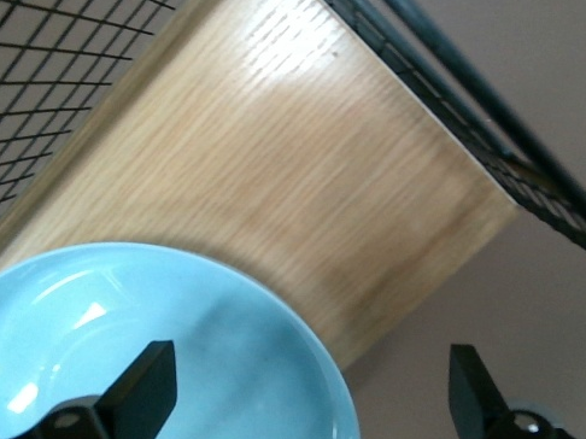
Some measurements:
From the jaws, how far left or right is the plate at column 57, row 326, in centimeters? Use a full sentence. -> The arm's lateral step to align the jaws with the plate at column 57, row 326 is 11.2 cm to the left.
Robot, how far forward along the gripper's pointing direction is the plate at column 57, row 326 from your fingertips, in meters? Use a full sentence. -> The approach-axis offset between the TCP and the plate at column 57, row 326 is 0.033 m.
